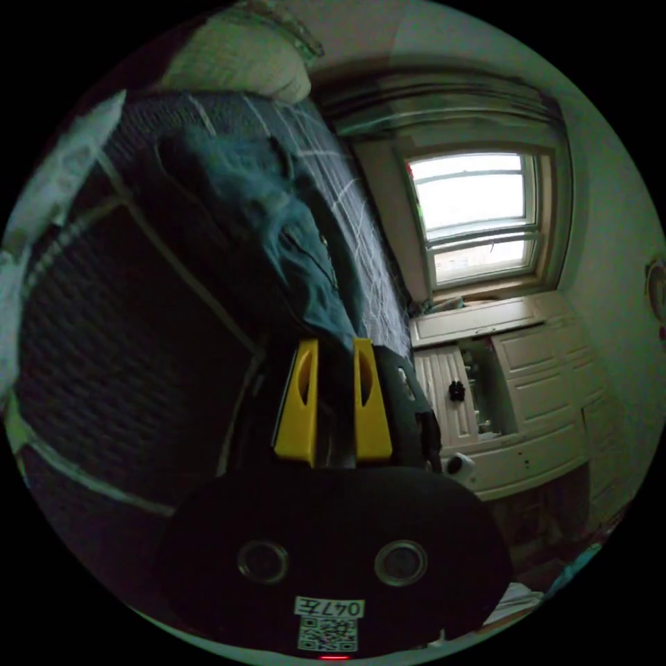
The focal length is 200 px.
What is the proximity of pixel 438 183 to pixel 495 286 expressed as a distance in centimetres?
148.2

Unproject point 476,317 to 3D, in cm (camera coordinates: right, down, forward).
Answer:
(159.5, -24.1, 190.4)

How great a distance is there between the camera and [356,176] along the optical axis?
1.187m

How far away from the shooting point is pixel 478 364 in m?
1.774

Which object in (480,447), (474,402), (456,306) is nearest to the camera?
(480,447)

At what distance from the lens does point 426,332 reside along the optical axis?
6.843 ft

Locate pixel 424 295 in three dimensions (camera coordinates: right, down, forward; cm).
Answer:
(109.6, -54.4, 228.8)

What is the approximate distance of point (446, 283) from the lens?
2.260 meters

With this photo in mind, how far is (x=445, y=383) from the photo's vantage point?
1.701 meters

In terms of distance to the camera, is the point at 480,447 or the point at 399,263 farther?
the point at 399,263

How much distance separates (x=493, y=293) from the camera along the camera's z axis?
2039mm

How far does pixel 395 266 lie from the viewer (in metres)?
2.003

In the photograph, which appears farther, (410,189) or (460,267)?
(460,267)

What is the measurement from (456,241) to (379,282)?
5.189ft

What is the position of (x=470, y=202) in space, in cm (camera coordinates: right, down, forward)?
(152.9, -155.6, 160.9)

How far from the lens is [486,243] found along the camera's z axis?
176.5 centimetres

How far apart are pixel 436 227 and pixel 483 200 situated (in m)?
0.697

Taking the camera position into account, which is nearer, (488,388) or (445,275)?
(488,388)

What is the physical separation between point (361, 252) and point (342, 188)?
310mm

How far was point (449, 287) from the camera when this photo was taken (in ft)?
7.525

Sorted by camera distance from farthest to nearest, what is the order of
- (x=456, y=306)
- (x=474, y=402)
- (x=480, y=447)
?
(x=456, y=306), (x=474, y=402), (x=480, y=447)

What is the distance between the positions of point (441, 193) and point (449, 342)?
166.4 cm

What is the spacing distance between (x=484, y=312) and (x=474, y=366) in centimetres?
66.1
